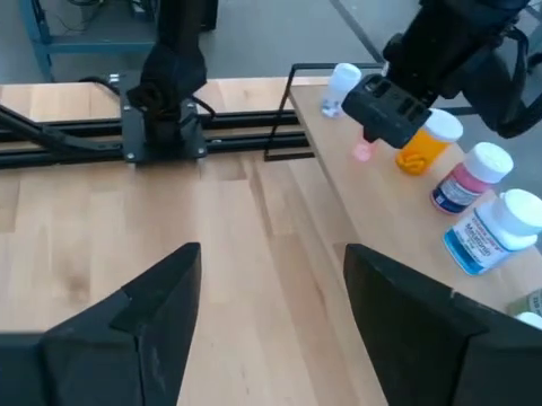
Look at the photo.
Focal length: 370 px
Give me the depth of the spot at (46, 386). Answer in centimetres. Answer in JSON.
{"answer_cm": 3.5}
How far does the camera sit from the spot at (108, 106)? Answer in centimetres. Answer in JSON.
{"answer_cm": 61.0}
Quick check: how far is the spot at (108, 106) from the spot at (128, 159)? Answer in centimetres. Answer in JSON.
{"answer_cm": 15.5}
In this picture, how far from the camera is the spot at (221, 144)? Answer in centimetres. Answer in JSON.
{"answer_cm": 59.2}
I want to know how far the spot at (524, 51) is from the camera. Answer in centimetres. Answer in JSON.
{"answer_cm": 27.3}
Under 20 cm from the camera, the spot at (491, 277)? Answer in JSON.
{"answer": false}
